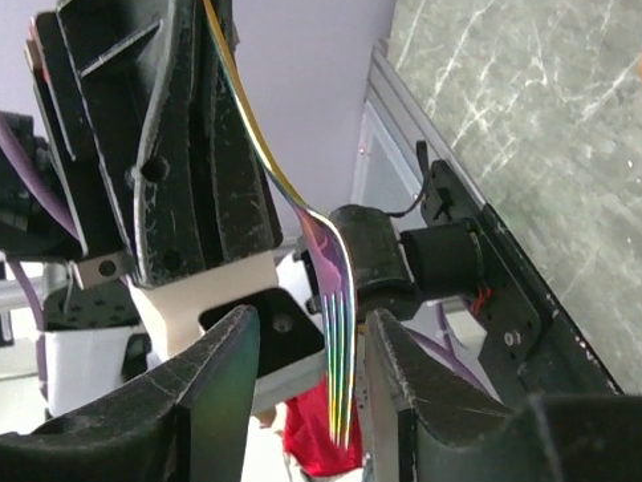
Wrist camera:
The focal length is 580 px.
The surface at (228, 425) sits 96 mm from the camera.
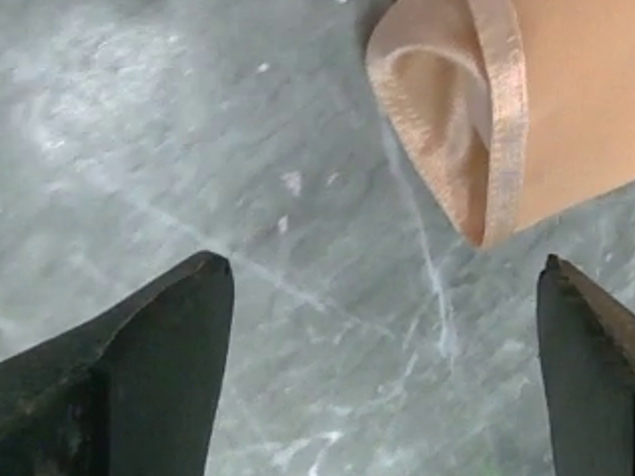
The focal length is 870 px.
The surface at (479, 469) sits 323 mm from the camera.
